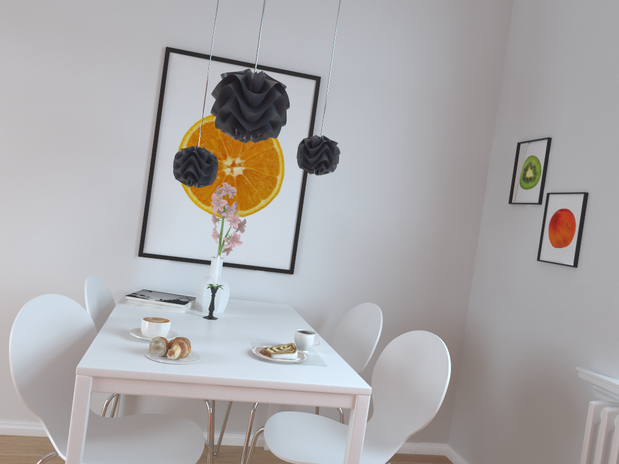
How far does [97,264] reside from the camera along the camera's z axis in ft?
8.71

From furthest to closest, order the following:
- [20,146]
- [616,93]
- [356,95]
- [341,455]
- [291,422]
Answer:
[356,95] → [20,146] → [616,93] → [291,422] → [341,455]

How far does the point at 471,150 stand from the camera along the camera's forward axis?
9.93ft

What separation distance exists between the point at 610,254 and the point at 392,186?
1138 millimetres

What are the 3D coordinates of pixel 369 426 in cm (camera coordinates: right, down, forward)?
(30, 78, 209)

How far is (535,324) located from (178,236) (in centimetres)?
177

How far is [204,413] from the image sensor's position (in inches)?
110

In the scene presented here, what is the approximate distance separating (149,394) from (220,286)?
2.68 feet

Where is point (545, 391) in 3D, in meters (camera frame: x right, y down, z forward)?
(1.12, 0.73, 2.37)

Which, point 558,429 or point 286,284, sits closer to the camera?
point 558,429

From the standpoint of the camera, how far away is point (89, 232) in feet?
8.66

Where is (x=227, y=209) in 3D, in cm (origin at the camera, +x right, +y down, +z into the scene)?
(-29, -7, 238)

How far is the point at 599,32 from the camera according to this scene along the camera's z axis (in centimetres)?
233

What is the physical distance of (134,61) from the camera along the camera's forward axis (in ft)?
8.67

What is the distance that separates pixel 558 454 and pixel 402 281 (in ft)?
3.62

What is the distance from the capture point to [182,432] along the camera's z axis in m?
1.82

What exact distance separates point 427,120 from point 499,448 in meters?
1.73

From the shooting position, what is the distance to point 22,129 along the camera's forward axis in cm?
256

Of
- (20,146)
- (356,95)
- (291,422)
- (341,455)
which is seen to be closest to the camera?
(341,455)

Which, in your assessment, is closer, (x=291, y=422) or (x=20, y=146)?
(x=291, y=422)

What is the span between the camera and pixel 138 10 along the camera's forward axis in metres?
2.63

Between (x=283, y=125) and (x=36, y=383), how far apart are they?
4.10 ft

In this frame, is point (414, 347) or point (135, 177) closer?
point (414, 347)
